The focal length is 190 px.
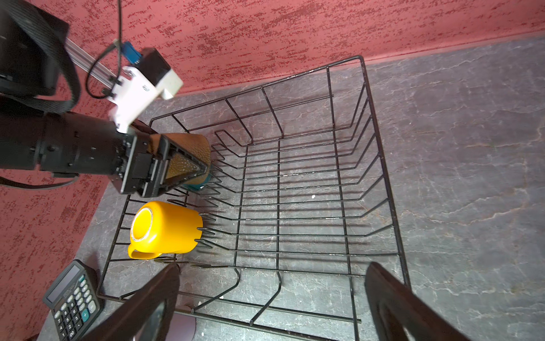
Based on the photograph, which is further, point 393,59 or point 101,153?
point 393,59

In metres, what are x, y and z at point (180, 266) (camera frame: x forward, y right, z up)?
(0.406, -0.188, -0.197)

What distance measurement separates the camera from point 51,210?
1.803 ft

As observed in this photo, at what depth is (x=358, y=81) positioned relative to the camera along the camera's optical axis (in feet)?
1.34

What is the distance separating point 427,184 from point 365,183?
8.7cm

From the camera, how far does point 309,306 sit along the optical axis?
29.7 cm

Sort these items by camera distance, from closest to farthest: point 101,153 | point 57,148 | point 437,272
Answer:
point 57,148, point 101,153, point 437,272

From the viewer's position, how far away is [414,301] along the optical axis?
0.07 m

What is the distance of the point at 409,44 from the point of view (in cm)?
39.0

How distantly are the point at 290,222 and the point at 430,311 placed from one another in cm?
29.4

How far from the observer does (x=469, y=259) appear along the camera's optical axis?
250mm

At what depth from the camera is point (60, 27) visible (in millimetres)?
146

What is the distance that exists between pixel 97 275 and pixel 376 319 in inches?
26.00

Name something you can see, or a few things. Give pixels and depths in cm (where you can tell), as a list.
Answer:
- yellow mug [168, 227]: 31.6 cm
- dish rack [380, 165]

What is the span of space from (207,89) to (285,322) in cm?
58.3

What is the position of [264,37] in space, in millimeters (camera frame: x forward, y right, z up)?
(431, -11, 271)

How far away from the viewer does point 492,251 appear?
0.803ft

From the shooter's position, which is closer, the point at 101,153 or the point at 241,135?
the point at 101,153
